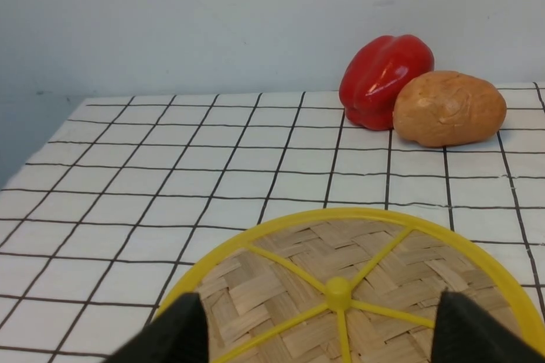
Q: Measured from the lid, is the red pepper up or down in the camera frame?
A: Up.
Q: To bring the lid over to the potato, does the robot need to move it down or up in the image?
A: Up.
Q: Is a gripper opening of 150 mm wide enough to fit around the potato?
A: Yes.
